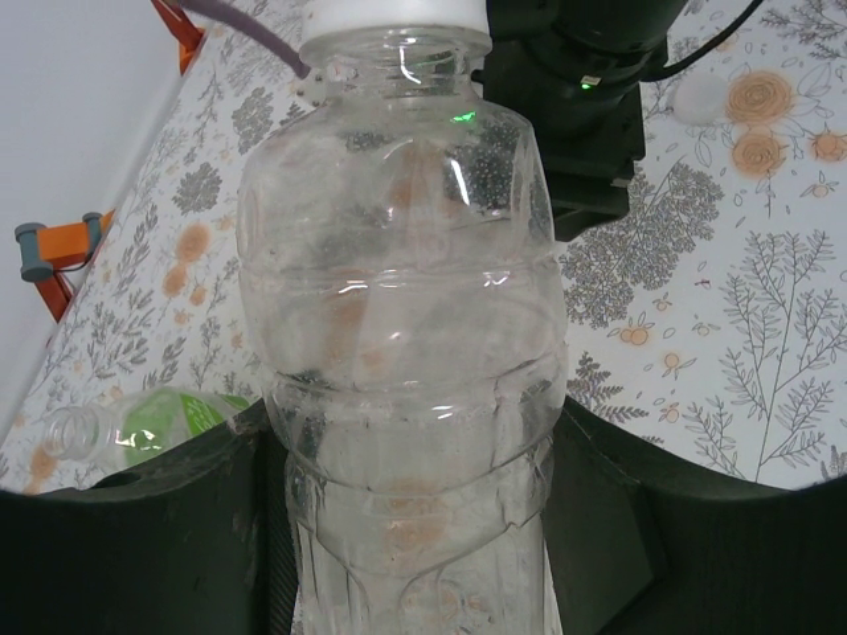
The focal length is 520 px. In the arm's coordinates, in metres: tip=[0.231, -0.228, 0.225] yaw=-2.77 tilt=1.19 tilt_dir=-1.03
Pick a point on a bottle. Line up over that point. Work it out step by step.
Bottle: at (404, 298)
Spot straight below the gripper: (422, 383)
Error right in the image ≈ 0.029 m, ignoring height (the point only appears left of the landing spot because of the viewpoint)
Error up in the image ≈ 0.000 m
Image right, in the arm's axes = (cos(yaw), sin(yaw)) = (cos(-2.77), sin(-2.77)) = (-0.932, -0.363)
Image up, in the arm's axes = (-sin(yaw), cos(yaw)) = (0.363, -0.932)
Move = error right × image right + error up × image up = 0.029 × (-0.932, -0.363) + 0.000 × (0.363, -0.932) = (-0.027, -0.011) m
New position = tip + move = (0.231, -0.228) + (-0.027, -0.011) = (0.204, -0.239) m
Distance to move = √((-0.027)² + (-0.011)²) = 0.029 m
Lined up already (within 0.02 m)? 0.029 ≥ 0.02, so no
